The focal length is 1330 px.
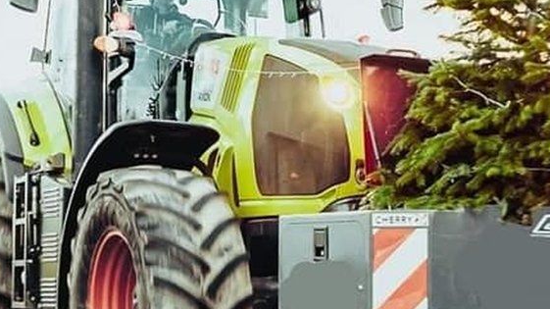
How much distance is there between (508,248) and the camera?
554 cm

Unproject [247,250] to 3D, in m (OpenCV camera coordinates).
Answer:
(-0.14, 0.49, 6.82)

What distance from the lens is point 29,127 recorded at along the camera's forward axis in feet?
29.1

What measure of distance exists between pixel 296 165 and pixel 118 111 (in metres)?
1.37

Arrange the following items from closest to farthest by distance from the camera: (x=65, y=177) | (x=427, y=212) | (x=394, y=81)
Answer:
1. (x=427, y=212)
2. (x=394, y=81)
3. (x=65, y=177)

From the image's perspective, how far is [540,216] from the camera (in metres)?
5.62

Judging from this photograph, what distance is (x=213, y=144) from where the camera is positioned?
277 inches

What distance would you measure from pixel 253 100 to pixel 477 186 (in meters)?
1.76

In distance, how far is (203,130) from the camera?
272 inches

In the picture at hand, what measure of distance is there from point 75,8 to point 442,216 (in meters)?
3.74

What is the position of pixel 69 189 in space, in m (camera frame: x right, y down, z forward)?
(-1.20, 0.21, 7.84)

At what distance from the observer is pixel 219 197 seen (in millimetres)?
6381

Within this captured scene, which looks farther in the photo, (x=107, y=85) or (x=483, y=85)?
(x=107, y=85)

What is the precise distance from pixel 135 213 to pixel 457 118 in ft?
5.26

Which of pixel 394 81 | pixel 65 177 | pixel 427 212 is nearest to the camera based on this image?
pixel 427 212

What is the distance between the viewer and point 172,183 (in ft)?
21.2

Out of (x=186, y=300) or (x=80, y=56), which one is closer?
(x=186, y=300)

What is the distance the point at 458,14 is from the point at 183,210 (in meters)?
1.58

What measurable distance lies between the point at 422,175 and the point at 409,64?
3.40ft

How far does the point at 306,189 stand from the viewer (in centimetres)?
699

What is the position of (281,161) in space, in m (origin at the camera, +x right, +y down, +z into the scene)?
(0.04, 0.04, 7.03)

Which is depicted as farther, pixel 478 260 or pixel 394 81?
pixel 394 81

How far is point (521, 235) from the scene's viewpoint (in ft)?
18.3
